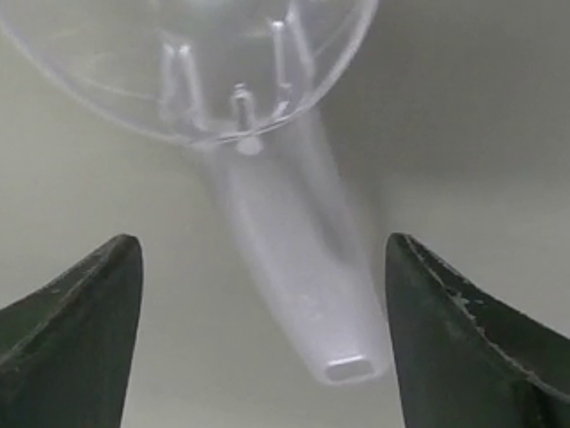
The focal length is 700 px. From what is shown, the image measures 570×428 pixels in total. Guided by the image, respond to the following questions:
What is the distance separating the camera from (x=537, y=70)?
154 millimetres

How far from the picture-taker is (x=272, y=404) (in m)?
0.251

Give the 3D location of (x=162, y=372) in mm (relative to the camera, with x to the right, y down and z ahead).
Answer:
(-41, 53, 238)

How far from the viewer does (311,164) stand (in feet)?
0.555

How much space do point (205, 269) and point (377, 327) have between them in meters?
0.056

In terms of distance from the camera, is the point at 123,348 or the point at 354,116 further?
the point at 354,116

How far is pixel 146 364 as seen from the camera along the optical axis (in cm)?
23.6

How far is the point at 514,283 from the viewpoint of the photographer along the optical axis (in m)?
0.204

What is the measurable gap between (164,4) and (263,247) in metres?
0.078

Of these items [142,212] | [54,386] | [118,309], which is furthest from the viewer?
[142,212]

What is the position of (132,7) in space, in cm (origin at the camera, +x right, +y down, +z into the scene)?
(-3.0, -4.1, 13.4)

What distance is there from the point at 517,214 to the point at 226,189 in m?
0.077

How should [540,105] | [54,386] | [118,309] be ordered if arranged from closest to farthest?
1. [54,386]
2. [118,309]
3. [540,105]

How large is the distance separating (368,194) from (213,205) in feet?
0.133

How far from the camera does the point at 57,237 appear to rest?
19.4 centimetres

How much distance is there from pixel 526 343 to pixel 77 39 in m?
0.103

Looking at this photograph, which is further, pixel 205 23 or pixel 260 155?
pixel 260 155

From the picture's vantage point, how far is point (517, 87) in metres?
0.157

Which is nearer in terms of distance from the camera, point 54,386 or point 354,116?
point 54,386

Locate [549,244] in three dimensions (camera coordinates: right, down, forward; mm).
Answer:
(73, 8, 193)

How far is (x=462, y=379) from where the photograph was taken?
91mm

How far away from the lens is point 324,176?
0.173 meters

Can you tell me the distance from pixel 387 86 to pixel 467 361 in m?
0.083
